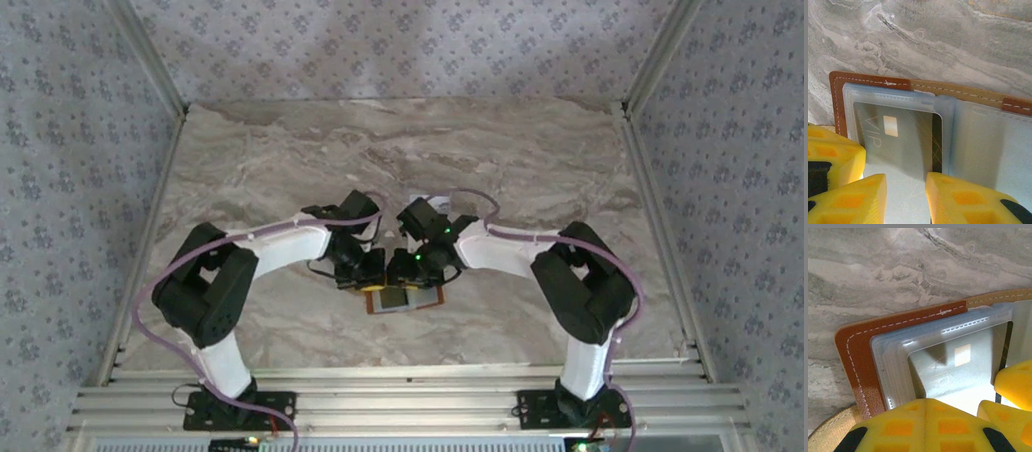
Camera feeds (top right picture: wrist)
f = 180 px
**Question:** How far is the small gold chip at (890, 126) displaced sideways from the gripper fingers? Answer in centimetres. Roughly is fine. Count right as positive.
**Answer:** -1

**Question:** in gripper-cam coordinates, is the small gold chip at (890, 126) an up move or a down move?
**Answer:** up

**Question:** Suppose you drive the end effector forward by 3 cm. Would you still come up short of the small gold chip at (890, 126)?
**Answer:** no

